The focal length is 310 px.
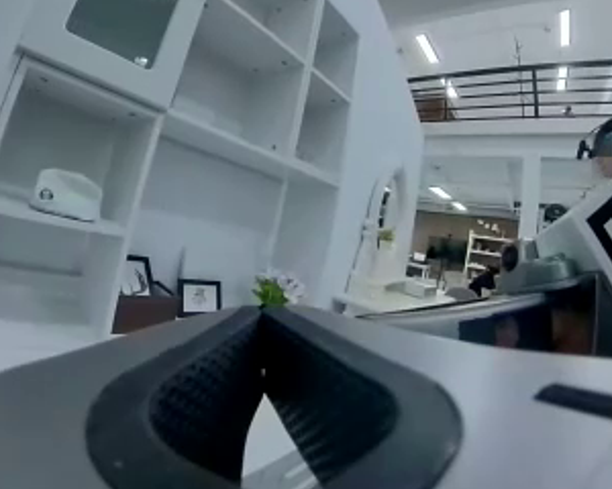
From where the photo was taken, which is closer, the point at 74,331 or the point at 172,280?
the point at 74,331

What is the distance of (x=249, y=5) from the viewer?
83.9 cm

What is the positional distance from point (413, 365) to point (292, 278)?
978mm

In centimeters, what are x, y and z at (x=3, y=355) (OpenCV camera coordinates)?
(-47.6, 22.7, 37.9)

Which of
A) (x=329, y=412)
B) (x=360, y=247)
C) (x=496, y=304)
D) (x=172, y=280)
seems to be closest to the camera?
(x=329, y=412)

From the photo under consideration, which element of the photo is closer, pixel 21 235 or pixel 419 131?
pixel 21 235

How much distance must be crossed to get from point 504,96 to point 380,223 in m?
3.81

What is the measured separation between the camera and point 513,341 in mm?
155

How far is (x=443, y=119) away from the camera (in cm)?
426.7

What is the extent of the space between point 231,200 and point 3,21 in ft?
2.68

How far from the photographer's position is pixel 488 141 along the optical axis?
12.425ft

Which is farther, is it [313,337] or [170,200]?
[170,200]

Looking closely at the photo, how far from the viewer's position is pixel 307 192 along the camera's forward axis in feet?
3.80

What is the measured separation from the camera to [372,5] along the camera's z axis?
155.2 cm

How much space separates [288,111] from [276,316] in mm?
839

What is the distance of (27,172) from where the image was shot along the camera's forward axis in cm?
50.6

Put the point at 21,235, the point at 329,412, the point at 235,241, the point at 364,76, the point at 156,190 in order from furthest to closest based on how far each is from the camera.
the point at 364,76 → the point at 235,241 → the point at 156,190 → the point at 21,235 → the point at 329,412

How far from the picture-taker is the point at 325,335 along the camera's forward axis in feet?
0.33

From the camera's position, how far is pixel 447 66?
16.773 feet

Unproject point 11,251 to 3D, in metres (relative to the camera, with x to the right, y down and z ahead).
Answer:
(-0.648, 0.065, 0.524)

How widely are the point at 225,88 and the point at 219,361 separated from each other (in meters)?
0.96

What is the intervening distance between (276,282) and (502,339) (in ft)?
2.91

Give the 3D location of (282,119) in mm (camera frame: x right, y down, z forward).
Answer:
(-63, -364, 848)
